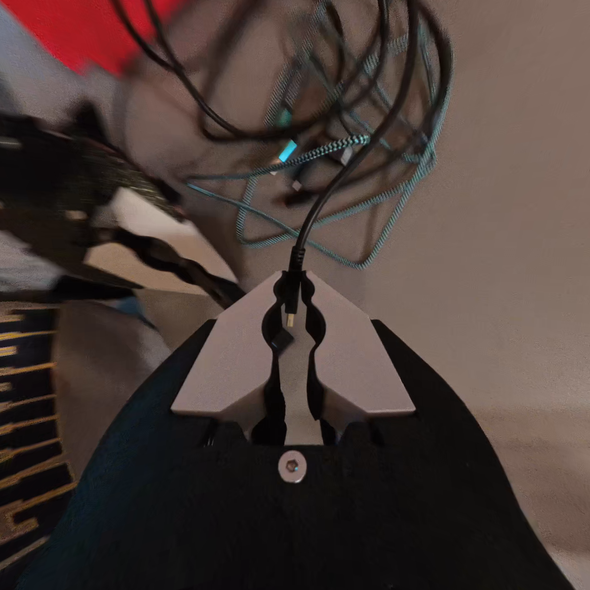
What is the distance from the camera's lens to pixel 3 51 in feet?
0.963

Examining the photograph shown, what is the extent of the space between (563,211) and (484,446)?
0.198 metres

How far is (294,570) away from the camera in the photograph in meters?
0.038

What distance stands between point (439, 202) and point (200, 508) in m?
0.218

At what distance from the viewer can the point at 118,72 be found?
0.811ft

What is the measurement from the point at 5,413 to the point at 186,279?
0.221 m

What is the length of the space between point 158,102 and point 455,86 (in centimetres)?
26.2

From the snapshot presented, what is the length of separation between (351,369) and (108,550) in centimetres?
6.2

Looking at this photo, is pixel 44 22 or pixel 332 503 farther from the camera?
pixel 44 22

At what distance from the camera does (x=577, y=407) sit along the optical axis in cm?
16.8

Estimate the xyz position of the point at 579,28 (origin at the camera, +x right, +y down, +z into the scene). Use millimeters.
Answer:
(183, -172, 160)

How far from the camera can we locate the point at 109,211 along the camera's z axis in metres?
0.172

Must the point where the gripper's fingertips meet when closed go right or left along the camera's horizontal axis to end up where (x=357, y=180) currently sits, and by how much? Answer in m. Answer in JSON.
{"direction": "right", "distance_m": 0.050}

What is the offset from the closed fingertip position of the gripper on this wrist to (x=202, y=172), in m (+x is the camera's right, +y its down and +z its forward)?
(-0.088, -0.103, 0.082)

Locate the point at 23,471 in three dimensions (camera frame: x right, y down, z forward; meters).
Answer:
(-0.240, 0.156, 0.219)

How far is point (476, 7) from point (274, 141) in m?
0.165

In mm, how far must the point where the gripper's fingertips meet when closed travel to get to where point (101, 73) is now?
316

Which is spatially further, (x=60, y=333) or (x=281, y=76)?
(x=60, y=333)

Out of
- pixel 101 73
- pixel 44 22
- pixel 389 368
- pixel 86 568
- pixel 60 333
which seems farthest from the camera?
pixel 60 333

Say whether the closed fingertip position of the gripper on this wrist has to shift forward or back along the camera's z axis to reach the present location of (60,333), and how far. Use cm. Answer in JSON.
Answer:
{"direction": "forward", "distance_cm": 14.1}

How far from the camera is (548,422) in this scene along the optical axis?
17.2 cm

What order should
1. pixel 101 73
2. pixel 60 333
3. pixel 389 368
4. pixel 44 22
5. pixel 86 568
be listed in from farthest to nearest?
pixel 60 333
pixel 101 73
pixel 44 22
pixel 389 368
pixel 86 568

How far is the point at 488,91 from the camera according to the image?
17.4 cm

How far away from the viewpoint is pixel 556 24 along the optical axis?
16.2 cm

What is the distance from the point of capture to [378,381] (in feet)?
0.236

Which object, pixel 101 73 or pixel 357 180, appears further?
pixel 101 73

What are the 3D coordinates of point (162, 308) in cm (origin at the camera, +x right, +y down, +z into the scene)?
(-13.6, 1.4, 25.5)
